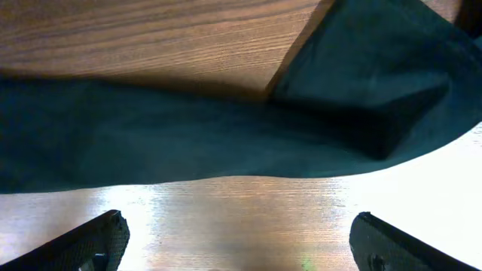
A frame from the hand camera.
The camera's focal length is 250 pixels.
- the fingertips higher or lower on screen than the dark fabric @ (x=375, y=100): lower
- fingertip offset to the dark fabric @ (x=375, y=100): 10.5 cm right, 1.7 cm up, 11.1 cm forward
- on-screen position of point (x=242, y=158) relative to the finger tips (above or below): above
